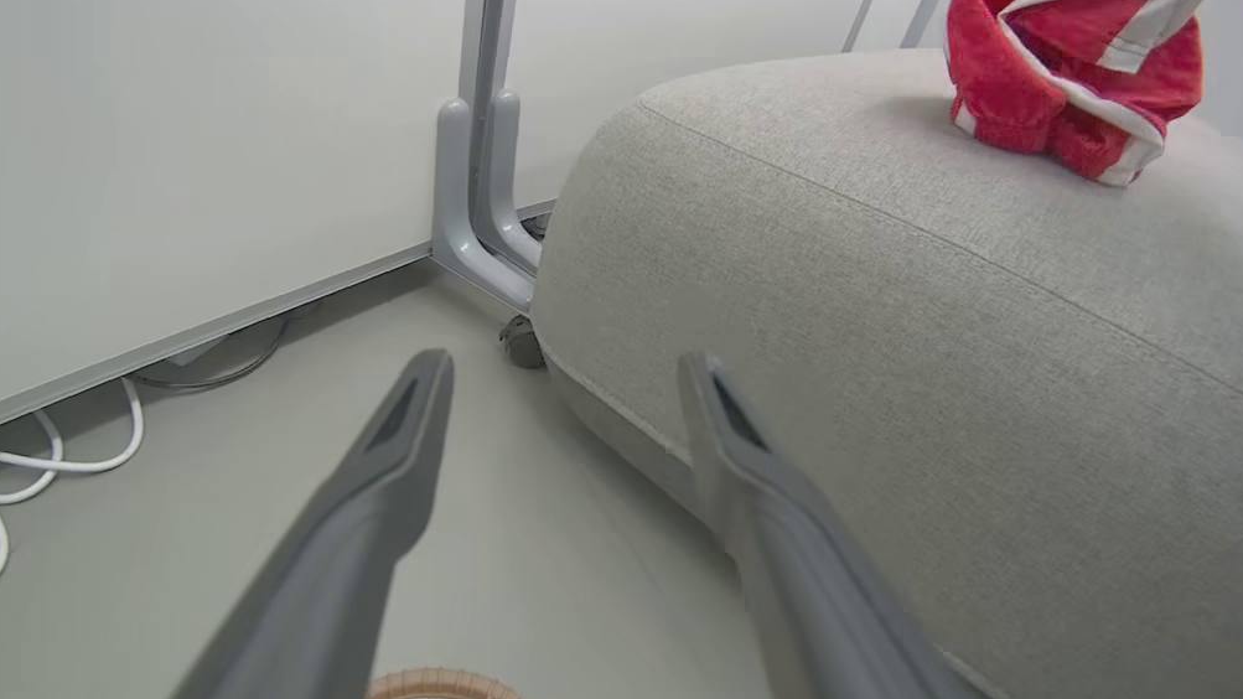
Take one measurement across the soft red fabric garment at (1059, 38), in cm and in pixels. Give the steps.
Physical span ≈ 13.8 cm
Edge pixels: (948, 23), (1202, 59)
Span in pixels = √((1202 - 948)² + (59 - 23)²) = 257 px
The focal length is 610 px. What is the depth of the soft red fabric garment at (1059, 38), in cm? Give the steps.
Distance from the camera = focal length · physical span / span in pixels = 610 · 13.8 / 257 = 32.8 cm
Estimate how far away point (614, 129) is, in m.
0.441
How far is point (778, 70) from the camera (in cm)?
48.2
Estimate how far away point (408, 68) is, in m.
0.556
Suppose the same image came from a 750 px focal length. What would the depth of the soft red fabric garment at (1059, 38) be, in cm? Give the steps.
Distance from the camera = focal length · physical span / span in pixels = 750 · 13.8 / 257 = 40.3 cm
